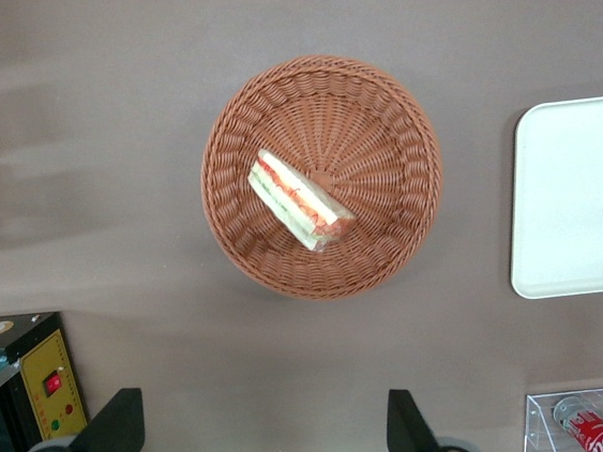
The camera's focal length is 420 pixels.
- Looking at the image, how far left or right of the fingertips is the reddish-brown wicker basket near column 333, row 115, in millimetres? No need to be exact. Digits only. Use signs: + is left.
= -57
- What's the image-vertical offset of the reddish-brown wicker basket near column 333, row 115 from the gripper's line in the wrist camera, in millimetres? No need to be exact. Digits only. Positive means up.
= 175
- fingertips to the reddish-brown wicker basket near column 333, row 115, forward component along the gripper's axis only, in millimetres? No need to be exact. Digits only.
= 393
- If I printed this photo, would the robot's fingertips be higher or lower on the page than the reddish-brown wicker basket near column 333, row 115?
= lower
